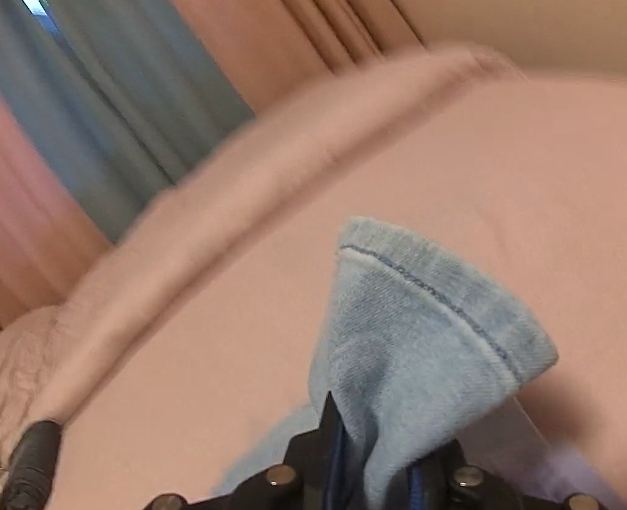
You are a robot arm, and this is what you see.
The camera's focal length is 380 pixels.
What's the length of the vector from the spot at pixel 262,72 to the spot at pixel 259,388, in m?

~1.251 metres

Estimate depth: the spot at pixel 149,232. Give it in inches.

Somewhere near 40.9 inches.

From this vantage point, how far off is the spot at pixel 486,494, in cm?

It's about 6.0 centimetres away.

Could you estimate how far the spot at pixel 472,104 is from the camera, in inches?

Roughly 19.0 inches from the viewpoint.

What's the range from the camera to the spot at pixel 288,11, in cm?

The camera is 118.8 centimetres from the spot at pixel 288,11.

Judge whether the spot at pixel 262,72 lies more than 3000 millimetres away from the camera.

no

